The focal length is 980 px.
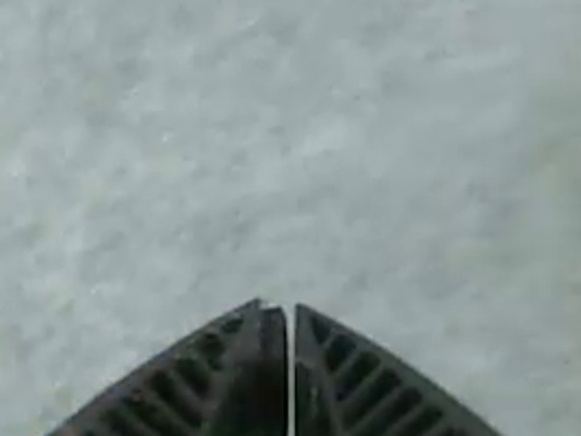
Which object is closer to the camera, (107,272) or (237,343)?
(237,343)

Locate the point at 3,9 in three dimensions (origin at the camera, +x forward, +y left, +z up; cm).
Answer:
(38.6, 11.0, 8.0)

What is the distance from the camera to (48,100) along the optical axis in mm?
370

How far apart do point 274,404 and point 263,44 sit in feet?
0.858

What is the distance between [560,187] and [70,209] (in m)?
0.174

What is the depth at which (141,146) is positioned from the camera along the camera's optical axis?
36.1cm

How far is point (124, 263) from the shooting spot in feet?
1.131

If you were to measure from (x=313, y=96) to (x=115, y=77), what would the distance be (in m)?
0.074

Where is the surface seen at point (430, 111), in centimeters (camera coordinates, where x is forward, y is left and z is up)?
(36.1, -5.2, 3.9)

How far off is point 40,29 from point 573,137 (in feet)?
0.673

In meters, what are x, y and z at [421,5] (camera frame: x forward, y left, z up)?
(0.378, -0.051, 0.082)

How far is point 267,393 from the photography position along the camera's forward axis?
128mm

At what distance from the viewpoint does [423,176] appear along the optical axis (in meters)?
0.351

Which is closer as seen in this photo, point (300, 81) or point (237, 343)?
point (237, 343)

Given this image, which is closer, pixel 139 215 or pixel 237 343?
pixel 237 343

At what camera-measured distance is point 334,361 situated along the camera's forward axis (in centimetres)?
12.7

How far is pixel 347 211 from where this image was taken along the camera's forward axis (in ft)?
1.141

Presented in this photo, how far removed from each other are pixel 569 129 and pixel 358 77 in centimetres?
8.0

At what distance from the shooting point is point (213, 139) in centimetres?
36.1

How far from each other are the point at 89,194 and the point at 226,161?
0.050 m

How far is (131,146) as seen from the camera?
0.362 meters
